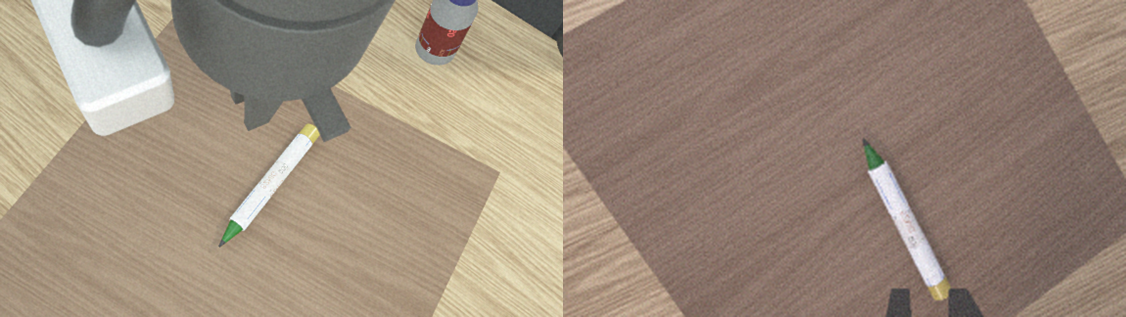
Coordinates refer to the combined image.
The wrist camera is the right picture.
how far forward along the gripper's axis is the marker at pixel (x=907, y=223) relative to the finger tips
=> 8 inches
